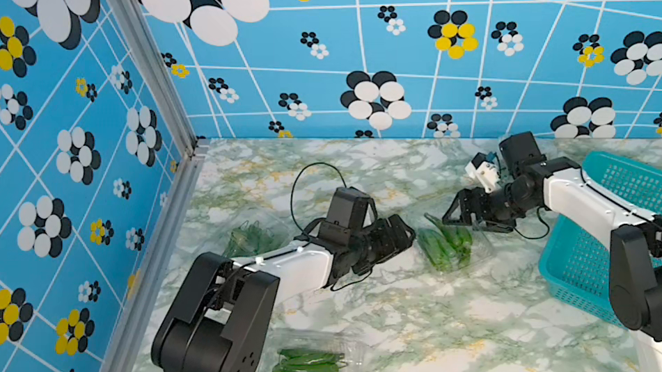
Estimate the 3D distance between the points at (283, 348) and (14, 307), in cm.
39.5
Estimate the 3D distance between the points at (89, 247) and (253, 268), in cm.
51.2
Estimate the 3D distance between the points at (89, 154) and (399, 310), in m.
0.62
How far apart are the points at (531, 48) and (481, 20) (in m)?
0.13
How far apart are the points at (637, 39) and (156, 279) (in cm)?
109.2
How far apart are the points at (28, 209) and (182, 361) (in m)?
0.43
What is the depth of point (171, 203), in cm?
117.8
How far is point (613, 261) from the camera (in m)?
0.62
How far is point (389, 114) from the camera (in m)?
1.21
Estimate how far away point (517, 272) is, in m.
1.01
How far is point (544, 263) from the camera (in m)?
0.91
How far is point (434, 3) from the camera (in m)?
1.00
